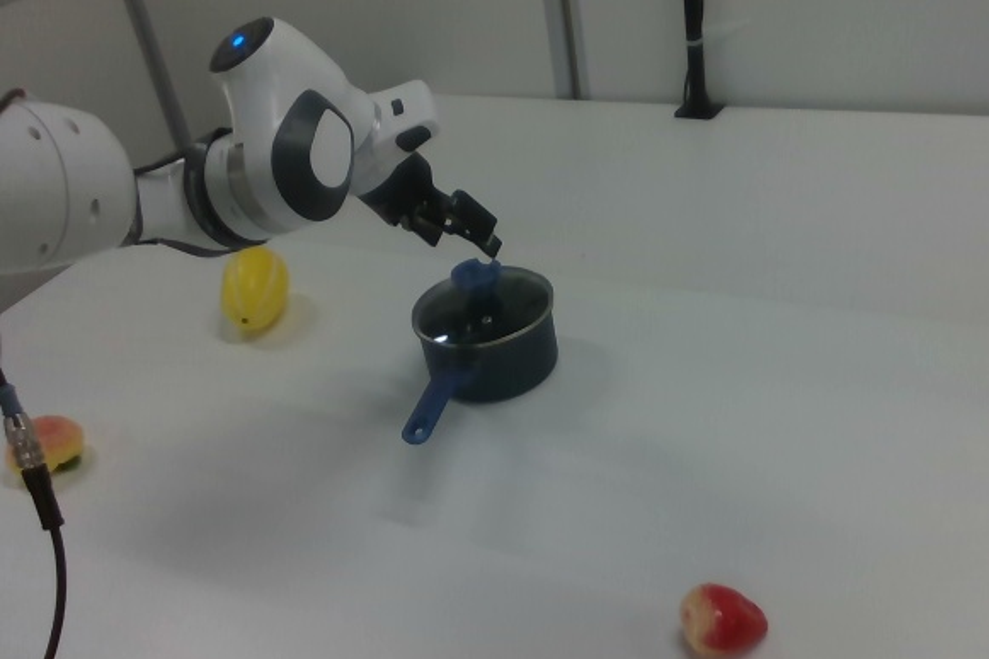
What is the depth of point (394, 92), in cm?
98.8
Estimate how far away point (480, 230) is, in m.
1.05
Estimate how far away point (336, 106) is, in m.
0.92
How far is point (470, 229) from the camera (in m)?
1.04
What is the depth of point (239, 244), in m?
0.92
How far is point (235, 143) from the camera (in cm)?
86.6
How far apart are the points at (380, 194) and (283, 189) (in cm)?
16.6
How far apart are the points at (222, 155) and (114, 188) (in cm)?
20.2
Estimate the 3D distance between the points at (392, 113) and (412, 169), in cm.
6.5
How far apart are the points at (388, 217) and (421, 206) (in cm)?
3.5
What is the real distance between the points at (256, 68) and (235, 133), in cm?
5.6
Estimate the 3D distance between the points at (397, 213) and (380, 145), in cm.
9.1
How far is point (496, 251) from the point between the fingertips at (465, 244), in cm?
5.7
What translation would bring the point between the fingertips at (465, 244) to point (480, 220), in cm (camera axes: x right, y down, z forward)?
2.1, -1.9, -7.3
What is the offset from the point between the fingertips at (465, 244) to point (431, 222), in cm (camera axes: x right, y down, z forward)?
-2.9, -1.6, -8.1
